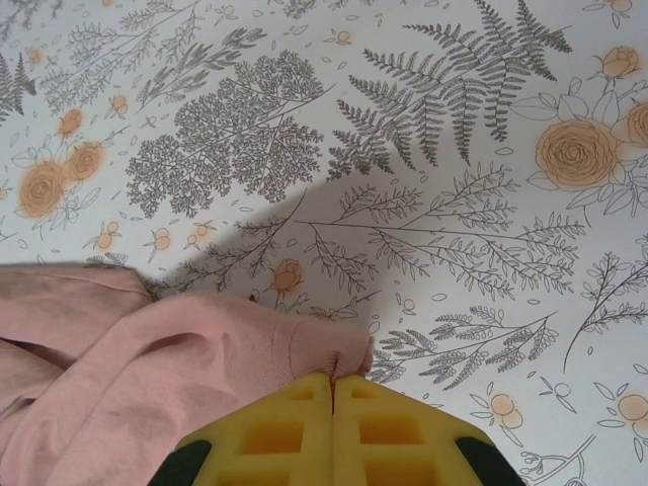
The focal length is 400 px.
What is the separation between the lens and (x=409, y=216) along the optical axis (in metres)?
0.227

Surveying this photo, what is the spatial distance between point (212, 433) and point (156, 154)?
256mm

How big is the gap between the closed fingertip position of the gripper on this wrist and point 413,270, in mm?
138

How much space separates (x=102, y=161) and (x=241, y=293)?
15.3 centimetres

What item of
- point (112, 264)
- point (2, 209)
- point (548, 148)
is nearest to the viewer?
point (548, 148)

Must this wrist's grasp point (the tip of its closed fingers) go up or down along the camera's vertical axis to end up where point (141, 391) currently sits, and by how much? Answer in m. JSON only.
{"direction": "down", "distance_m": 0.043}

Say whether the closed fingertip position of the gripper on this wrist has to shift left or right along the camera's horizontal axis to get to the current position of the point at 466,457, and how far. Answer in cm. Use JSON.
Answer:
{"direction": "right", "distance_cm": 1.9}

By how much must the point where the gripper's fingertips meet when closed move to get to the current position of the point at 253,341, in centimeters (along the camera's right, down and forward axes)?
(-2.7, -0.1, 4.5)

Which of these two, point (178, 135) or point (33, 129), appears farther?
point (33, 129)

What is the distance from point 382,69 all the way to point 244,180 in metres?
0.113

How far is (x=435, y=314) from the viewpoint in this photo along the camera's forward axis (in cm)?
21.4

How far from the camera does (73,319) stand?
247 millimetres

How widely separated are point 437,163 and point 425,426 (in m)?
0.186

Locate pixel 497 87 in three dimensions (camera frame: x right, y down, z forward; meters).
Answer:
(0.099, -0.090, 0.229)

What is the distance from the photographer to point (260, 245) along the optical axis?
0.247 m

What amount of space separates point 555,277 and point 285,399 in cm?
17.8

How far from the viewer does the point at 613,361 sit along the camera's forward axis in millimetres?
189

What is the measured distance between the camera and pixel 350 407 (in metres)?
0.073

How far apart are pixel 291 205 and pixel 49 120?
0.223 meters

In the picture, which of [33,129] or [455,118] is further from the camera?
[33,129]

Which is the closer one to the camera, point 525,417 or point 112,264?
point 525,417

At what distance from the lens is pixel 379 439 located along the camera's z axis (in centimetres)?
7.2

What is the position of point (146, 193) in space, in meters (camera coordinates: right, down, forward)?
(-0.126, -0.034, 0.275)

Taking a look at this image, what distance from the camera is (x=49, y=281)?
10.38 inches

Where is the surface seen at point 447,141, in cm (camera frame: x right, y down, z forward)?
(7.0, -5.9, 23.0)

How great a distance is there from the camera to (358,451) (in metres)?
0.060

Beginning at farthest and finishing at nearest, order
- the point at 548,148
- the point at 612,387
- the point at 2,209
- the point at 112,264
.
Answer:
the point at 2,209 > the point at 112,264 > the point at 548,148 > the point at 612,387
